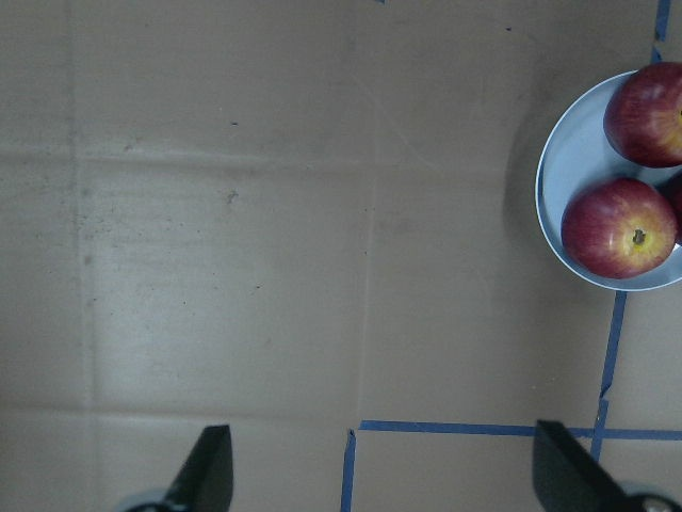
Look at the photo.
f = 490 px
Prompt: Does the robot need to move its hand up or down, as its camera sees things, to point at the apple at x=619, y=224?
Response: up

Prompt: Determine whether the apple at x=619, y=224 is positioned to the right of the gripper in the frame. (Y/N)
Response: Y

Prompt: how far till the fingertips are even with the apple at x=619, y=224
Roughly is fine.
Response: 209 millimetres

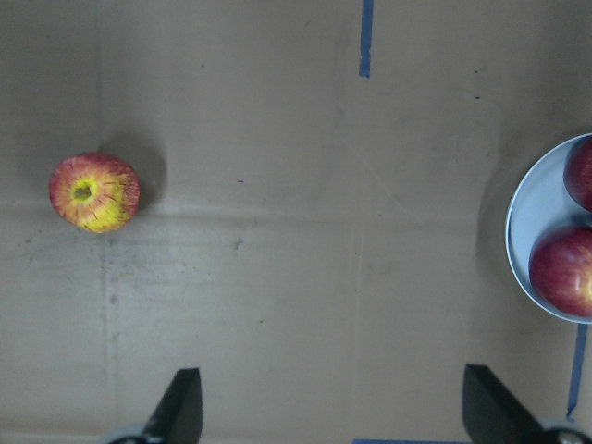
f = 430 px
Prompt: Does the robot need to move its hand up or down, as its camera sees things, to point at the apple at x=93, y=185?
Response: up

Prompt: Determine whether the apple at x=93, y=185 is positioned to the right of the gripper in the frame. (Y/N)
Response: N

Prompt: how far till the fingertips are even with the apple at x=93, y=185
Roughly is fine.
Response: 204 millimetres

